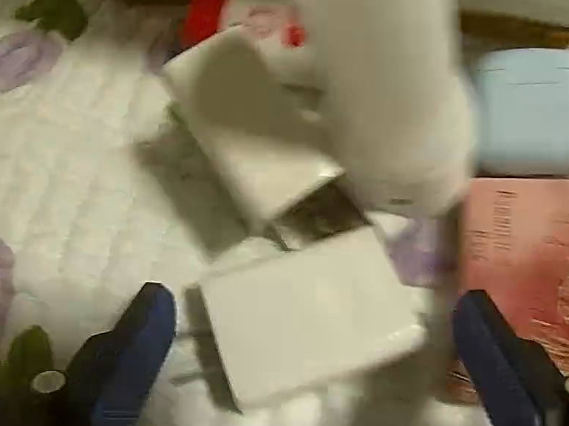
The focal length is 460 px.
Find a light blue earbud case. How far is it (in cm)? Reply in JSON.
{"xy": [538, 111], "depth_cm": 13.4}
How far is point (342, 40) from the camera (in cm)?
8.3
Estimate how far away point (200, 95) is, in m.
0.115
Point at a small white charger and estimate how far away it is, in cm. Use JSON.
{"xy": [310, 319], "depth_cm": 11.1}
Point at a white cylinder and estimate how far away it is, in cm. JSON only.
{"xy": [375, 43], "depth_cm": 8.3}
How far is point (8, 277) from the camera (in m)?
0.117
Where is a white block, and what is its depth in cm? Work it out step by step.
Pixel: (248, 125)
Edge pixels: (205, 153), (298, 93)
Span in pixels = sqrt((298 - 205)^2 + (153 - 93)^2) = 111 px
Real span: about 3.0 cm
Distance from the camera = focal length * real span / span in pixels = 460 * 3.0 / 111 = 12.4 cm
